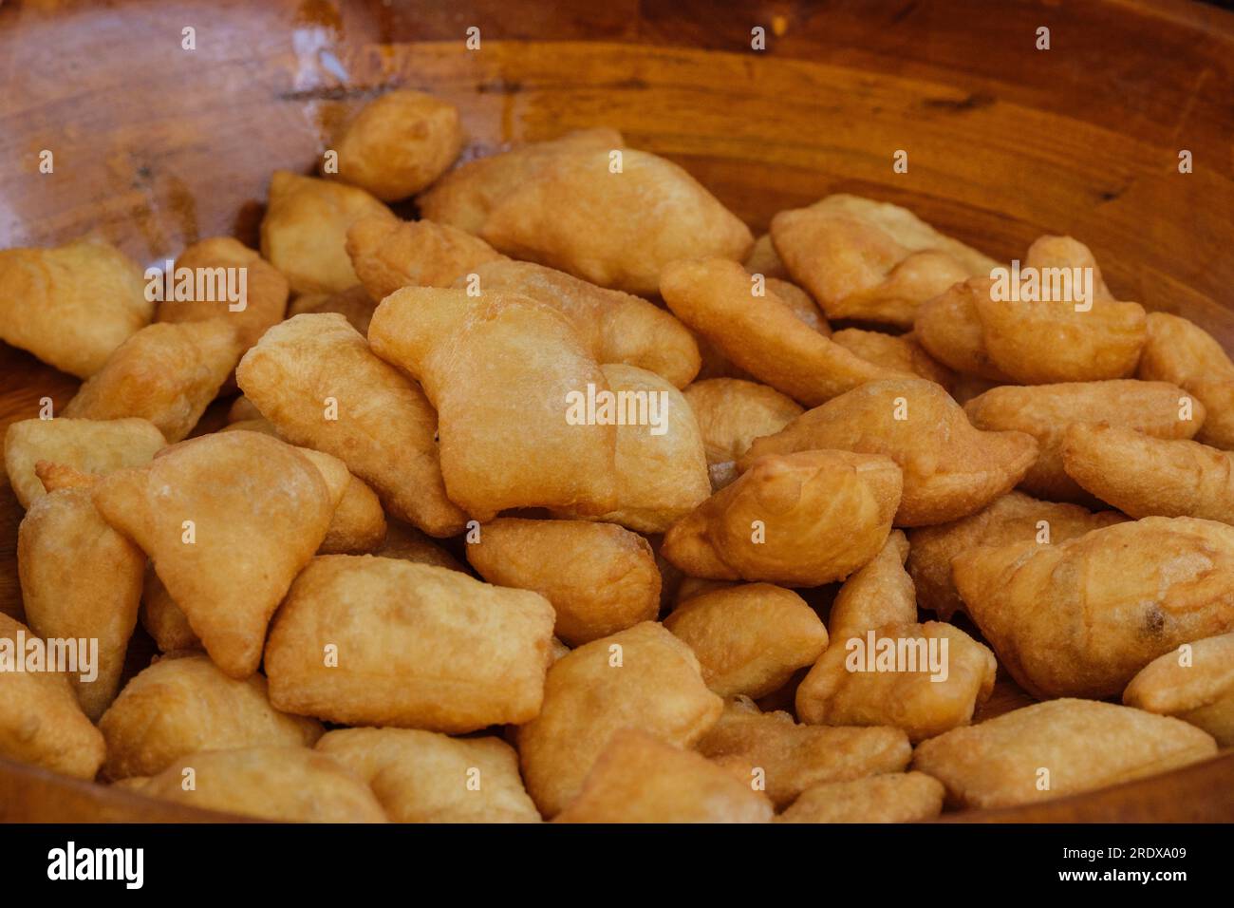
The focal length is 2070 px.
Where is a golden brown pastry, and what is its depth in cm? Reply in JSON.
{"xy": [913, 444], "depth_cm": 56.7}
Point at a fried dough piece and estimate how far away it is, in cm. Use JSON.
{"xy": [1056, 751], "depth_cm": 49.0}
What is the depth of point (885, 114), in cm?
75.2
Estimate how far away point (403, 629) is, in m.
0.506
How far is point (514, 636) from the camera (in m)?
0.510
